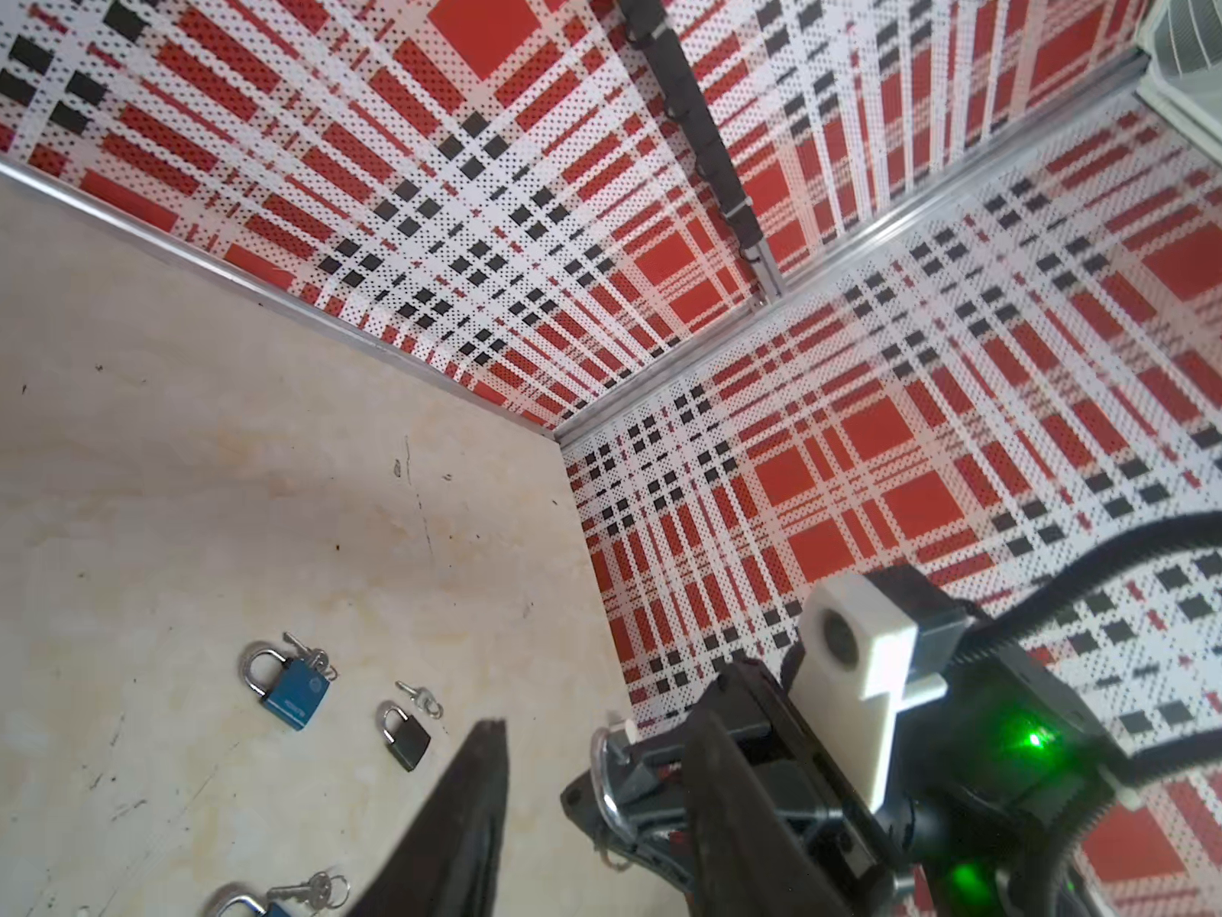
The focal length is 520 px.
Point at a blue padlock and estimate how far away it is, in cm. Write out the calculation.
Pixel: (291, 698)
Edges: (254, 649), (321, 699)
Apparent size = √((321 − 254)² + (699 − 649)²) = 84 px
Physical size ≈ 6.1 cm
Depth = focal length × physical size ÷ apparent size = 520 × 6.1 ÷ 84 = 37.8 cm
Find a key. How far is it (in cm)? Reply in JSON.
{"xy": [424, 698], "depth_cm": 48.5}
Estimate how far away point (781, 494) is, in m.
0.789
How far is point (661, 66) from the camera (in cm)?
47.1
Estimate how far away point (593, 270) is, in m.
0.716
